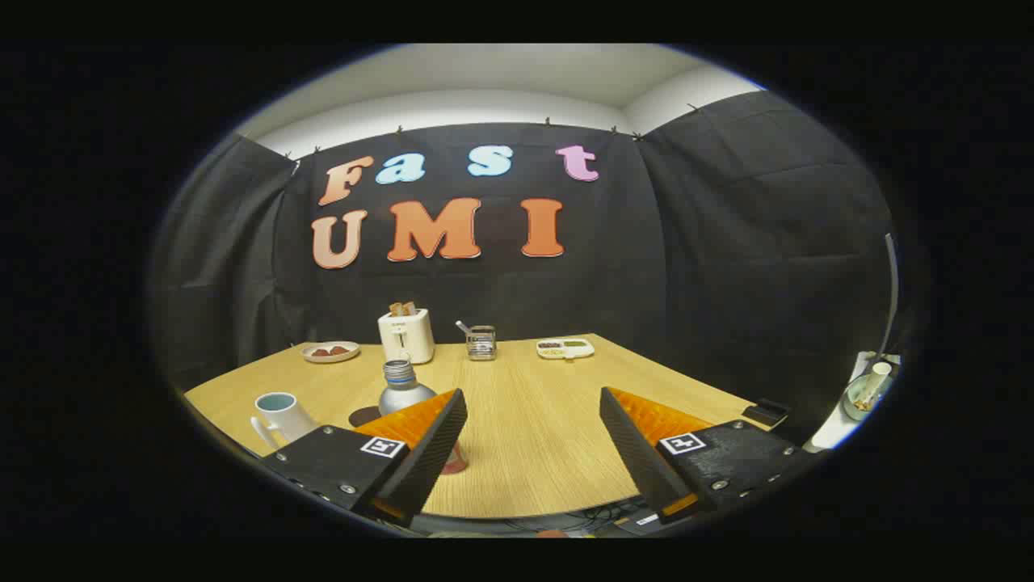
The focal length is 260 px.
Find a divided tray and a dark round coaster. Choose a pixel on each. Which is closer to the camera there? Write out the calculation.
Divided tray: at (565, 348), depth: about 71.4 cm
Dark round coaster: at (363, 416), depth: about 35.0 cm
Compare the depths: 35.0 < 71.4
Closer: dark round coaster
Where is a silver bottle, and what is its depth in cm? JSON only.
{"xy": [401, 390], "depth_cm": 21.3}
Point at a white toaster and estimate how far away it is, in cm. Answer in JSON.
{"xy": [405, 335], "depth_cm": 66.6}
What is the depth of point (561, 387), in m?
0.496
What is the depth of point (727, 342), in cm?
68.8
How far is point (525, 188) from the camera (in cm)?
95.9
